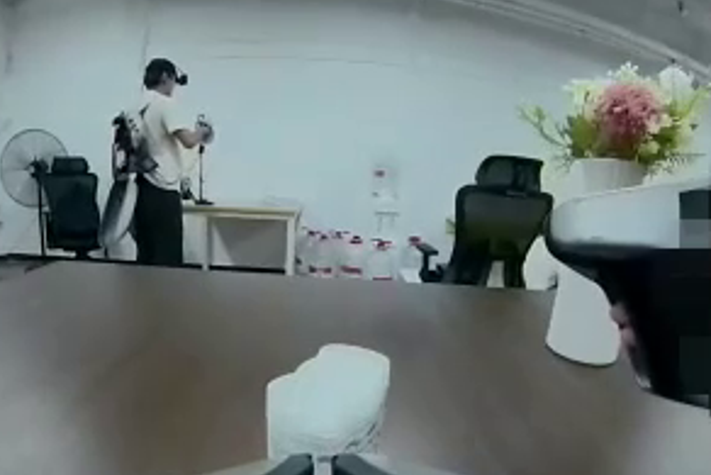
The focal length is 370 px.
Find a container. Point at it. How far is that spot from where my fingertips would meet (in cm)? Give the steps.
Where the fingertips would meet: pixel (345, 445), depth ≈ 11.0 cm
Container: pixel (332, 400), depth ≈ 16.1 cm
Ahead = object depth − fingertip depth = 16.1 − 11.0 = 5.1 cm
Right of the fingertips ≈ -0.3 cm
Down from the fingertips ≈ 0.3 cm
Distance = √(ahead² + right² + down²) = √(5.1² + (-0.3)² + 0.3²) = 5.1 cm
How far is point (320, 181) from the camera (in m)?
3.136
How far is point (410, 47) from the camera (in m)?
2.890
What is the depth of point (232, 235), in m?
3.294
